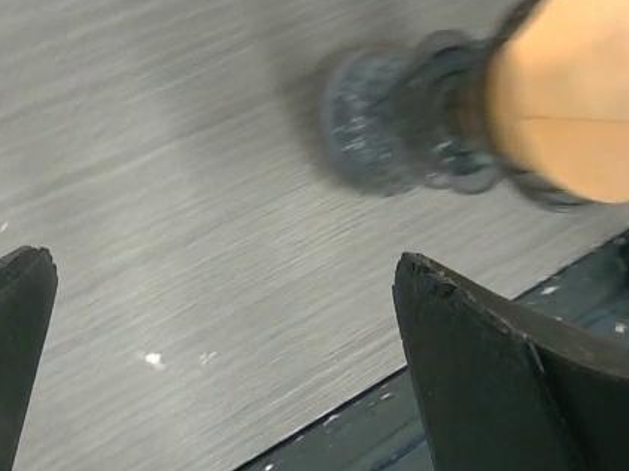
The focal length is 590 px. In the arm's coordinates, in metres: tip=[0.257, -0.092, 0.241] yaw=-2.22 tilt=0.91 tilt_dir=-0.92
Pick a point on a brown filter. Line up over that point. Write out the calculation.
Brown filter: at (593, 91)
Spot straight below the gripper: (102, 213)
Offset right in the picture ≈ 0.183 m
Offset up in the picture ≈ 0.058 m
Picture right, in the arm's axes = (cos(yaw), sin(yaw)) = (cos(-2.22), sin(-2.22)) = (-0.605, -0.797)
Picture up, in the arm's axes = (-sin(yaw), cos(yaw)) = (0.797, -0.605)
Move = offset right · picture right + offset up · picture up = 0.183 · (-0.605, -0.797) + 0.058 · (0.797, -0.605) = (-0.064, -0.181) m
Target = tip + move = (0.257, -0.092) + (-0.064, -0.181) = (0.193, -0.273) m
Length of the move = √((-0.064)² + (-0.181)²) = 0.192 m
Lined up before the move (within 0.02 m)? 0.192 ≥ 0.02, so no
